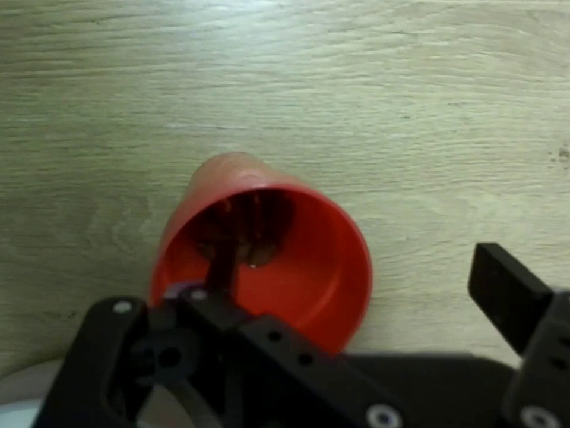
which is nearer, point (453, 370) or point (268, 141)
point (453, 370)
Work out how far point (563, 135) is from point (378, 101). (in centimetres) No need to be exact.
13 centimeters
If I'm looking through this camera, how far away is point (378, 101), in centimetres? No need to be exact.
25 centimeters
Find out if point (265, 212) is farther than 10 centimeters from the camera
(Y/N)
Y
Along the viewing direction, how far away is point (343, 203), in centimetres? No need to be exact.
26 centimeters
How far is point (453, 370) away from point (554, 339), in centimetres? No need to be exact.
2 centimeters
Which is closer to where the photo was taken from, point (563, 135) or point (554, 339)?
point (554, 339)
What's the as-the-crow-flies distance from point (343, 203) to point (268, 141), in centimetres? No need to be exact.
6 centimeters
